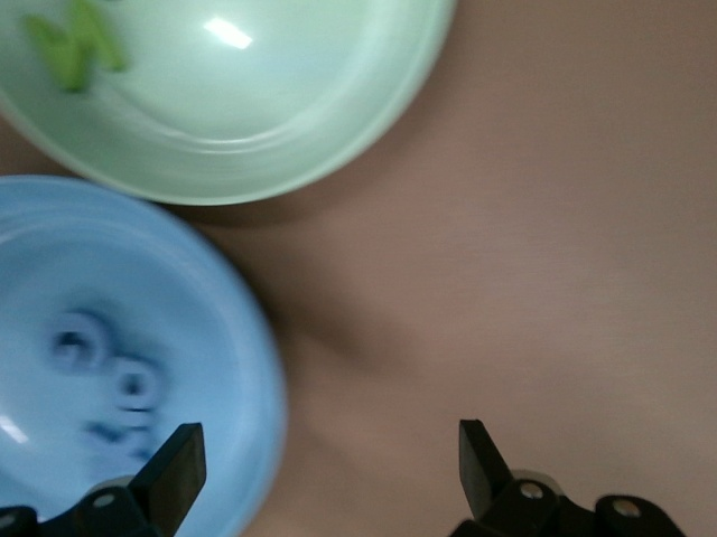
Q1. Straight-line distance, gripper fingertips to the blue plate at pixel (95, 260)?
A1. 13.2 centimetres

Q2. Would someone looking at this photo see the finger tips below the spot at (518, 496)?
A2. no

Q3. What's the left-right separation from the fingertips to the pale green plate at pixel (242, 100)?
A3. 4.1 centimetres to the left

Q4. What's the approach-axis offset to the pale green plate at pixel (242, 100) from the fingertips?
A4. 4.4 centimetres

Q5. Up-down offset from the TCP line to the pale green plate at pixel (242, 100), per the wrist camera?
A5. 13.1 centimetres up

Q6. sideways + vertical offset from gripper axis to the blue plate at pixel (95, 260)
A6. 11.0 centimetres to the left, 6.0 centimetres up

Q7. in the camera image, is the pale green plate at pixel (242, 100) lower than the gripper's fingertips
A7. no

